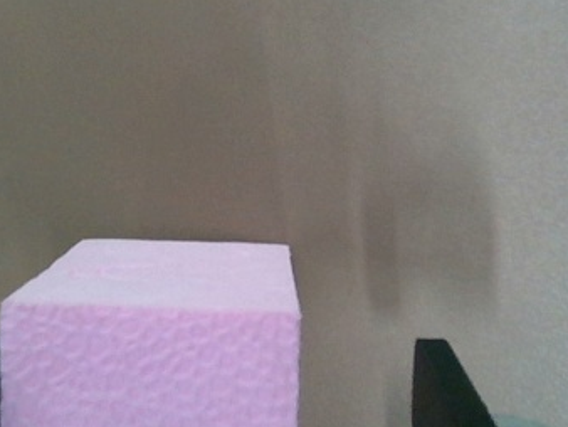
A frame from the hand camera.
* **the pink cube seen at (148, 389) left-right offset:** 1.2 cm left
